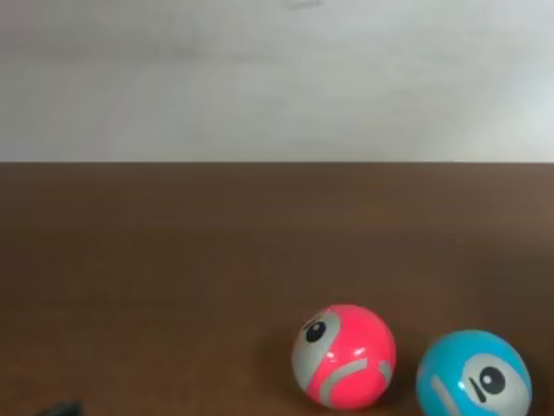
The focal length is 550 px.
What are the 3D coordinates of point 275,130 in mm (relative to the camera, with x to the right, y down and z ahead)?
(1, -86, 620)

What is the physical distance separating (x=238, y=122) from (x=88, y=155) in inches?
6.95

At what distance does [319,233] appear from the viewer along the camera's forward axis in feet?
1.598

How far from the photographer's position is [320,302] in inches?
15.60

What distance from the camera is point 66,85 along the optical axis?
2.039 feet

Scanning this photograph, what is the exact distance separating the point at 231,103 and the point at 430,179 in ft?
0.753

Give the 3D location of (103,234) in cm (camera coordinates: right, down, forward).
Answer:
(-14.9, 2.4, 50.6)

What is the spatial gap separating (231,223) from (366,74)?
0.711 feet

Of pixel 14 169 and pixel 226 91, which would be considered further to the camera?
pixel 14 169

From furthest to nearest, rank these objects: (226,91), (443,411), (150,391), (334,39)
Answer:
(226,91) > (334,39) > (150,391) > (443,411)

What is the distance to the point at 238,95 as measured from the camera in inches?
23.87

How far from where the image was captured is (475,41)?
55.1 centimetres

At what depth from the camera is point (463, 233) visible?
471 millimetres

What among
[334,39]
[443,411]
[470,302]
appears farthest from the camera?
[334,39]

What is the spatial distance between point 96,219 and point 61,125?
0.165m

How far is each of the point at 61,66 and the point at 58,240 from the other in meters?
0.209

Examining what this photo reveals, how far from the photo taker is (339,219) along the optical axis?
0.507m

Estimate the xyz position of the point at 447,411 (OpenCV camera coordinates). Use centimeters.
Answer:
(8.4, 10.1, 25.8)

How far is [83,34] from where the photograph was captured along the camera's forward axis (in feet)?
1.952

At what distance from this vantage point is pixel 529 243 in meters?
0.450

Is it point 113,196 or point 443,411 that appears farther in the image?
point 113,196

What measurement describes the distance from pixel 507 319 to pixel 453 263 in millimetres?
75

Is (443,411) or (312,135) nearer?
(443,411)
